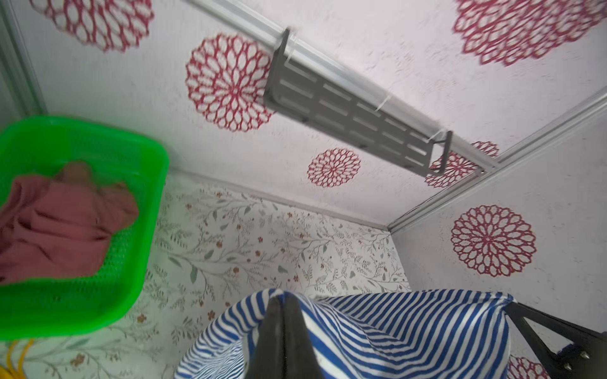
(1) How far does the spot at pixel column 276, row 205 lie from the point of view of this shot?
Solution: 70.0 centimeters
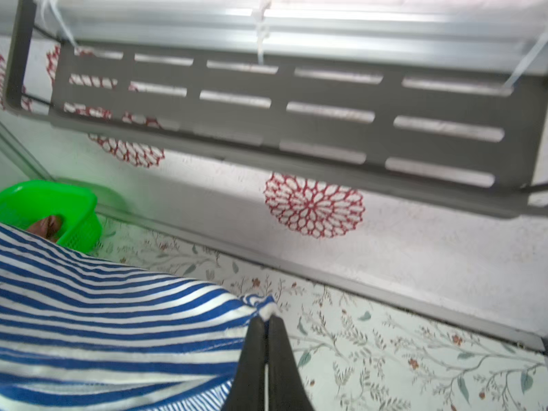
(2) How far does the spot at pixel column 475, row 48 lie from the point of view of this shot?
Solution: 16.8 centimeters
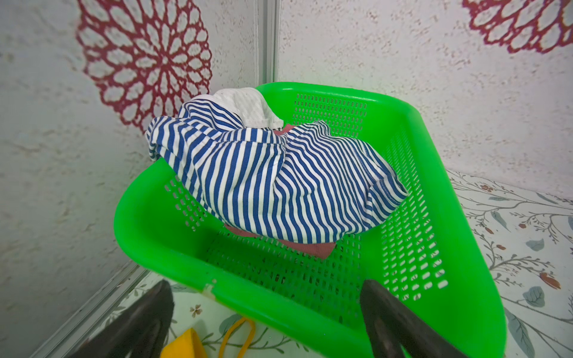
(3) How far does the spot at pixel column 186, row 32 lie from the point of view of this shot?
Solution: 26.1 centimeters
